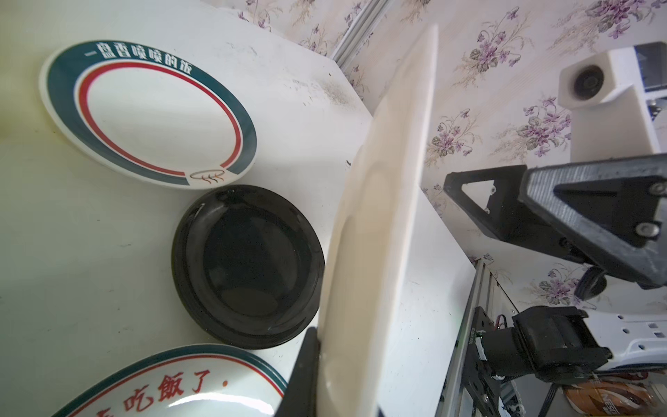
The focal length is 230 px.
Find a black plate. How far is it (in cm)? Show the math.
Position in the image: (248, 267)
Edges: (235, 346), (258, 187)
Size in the image = sqrt((258 - 235)^2 + (346 - 187)^2) = 161 px
Real size: about 14.3 cm
Distance from the camera = focal length * real size / size in the image = 230 * 14.3 / 161 = 20.4 cm
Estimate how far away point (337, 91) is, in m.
0.61
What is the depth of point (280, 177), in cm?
32.1
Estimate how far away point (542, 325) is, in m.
0.34
